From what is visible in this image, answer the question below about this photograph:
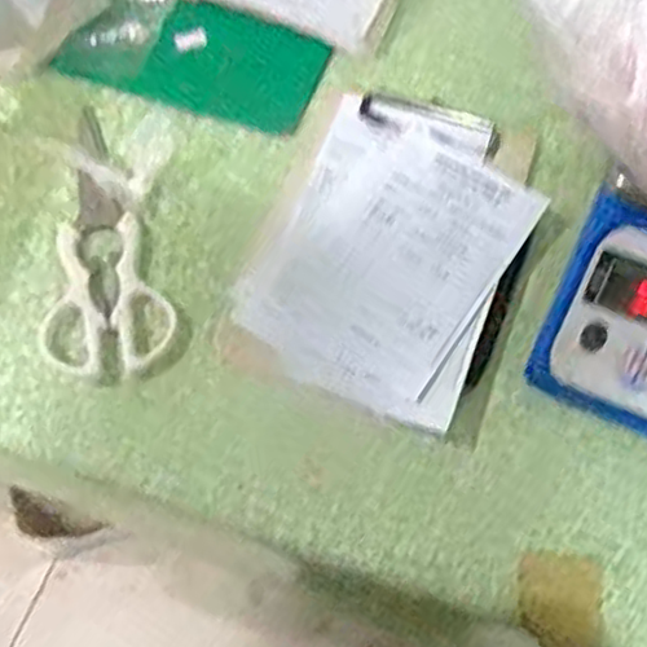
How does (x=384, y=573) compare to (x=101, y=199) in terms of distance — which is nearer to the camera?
(x=384, y=573)

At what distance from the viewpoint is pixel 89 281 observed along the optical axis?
0.530 metres

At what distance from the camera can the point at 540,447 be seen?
486 millimetres

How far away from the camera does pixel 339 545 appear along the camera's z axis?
464 millimetres

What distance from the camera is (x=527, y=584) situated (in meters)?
0.452

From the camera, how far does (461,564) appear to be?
1.490 feet

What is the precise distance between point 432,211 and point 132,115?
0.706 feet

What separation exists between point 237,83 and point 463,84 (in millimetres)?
160

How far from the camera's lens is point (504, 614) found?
44.9 centimetres

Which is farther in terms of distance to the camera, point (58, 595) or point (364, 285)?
point (58, 595)

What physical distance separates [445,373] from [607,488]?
0.115 meters

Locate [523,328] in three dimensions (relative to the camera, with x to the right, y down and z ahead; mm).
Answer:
(125, 3, 518)

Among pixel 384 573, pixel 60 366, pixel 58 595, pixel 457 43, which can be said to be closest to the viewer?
pixel 384 573

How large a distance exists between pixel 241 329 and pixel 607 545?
0.245 metres

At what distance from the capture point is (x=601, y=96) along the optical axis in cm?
34.4

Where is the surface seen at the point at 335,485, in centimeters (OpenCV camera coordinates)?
(0.7, 9.2, 47.6)

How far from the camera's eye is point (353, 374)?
1.608 ft

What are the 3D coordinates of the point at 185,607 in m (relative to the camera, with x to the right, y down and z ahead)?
(-0.195, 0.407, 1.213)

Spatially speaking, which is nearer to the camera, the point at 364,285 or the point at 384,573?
the point at 384,573

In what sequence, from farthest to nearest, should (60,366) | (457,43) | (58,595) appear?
1. (58,595)
2. (457,43)
3. (60,366)

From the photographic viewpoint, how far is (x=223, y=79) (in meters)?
0.603

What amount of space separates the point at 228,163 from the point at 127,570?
83.8 centimetres

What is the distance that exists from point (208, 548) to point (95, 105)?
79.4 centimetres
